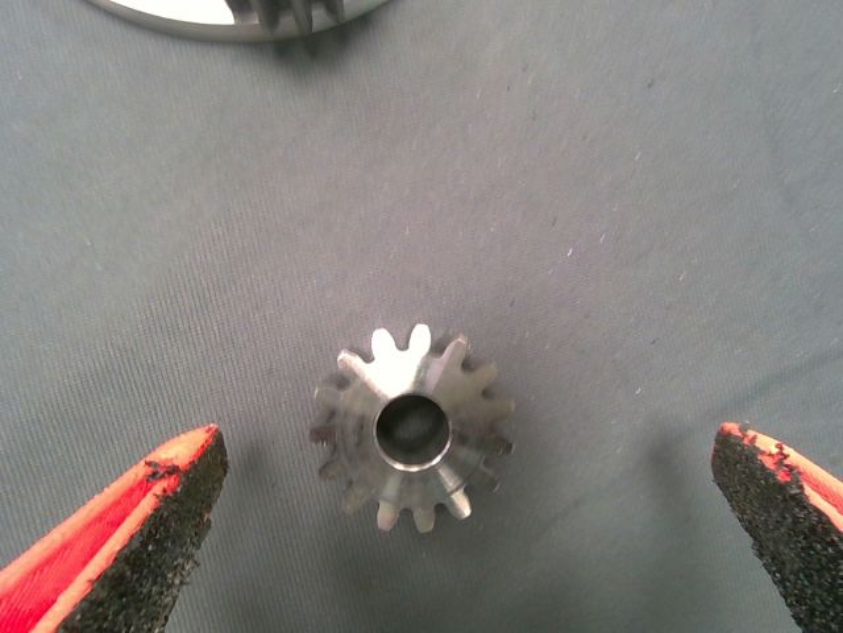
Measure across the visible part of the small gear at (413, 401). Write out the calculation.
True size ≈ 3.7 cm
Opposite edges: (406, 508), (419, 324)
Size in the image = √((419 − 406)² + (508 − 324)²) = 184 px
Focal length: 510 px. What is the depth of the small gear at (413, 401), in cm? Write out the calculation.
Distance = focal length × true size ÷ size in the image = 510 × 3.7 ÷ 184 = 10.3 cm
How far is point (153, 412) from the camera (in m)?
0.118
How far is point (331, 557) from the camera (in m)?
0.122
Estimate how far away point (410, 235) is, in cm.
12.1
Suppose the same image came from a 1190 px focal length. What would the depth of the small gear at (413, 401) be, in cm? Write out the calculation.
Distance = focal length × true size ÷ size in the image = 1190 × 3.7 ÷ 184 = 23.9 cm
